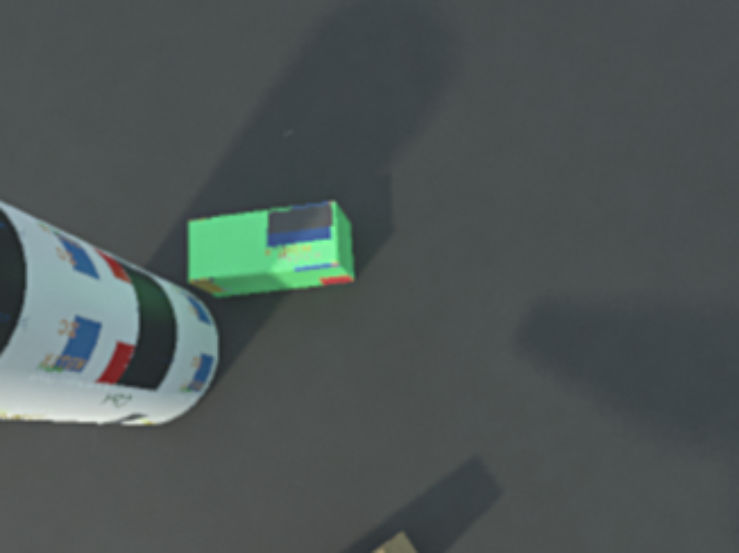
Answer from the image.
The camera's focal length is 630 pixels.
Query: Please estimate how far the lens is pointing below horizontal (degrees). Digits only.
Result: 71
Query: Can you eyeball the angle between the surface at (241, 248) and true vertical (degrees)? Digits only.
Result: 90
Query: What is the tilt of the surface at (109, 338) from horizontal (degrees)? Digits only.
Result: 90
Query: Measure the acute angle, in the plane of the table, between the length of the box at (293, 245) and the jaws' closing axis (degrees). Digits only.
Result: 6
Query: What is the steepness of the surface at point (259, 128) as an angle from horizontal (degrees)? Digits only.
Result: 0
